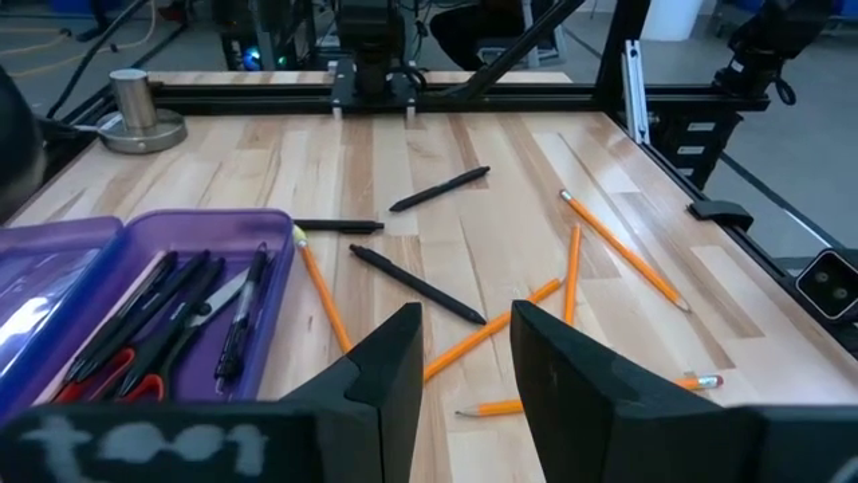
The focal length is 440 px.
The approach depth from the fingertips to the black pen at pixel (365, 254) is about 0.266 m.
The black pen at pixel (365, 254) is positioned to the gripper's left.
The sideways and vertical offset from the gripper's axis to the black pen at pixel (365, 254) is 0.071 m left and 0.084 m down.
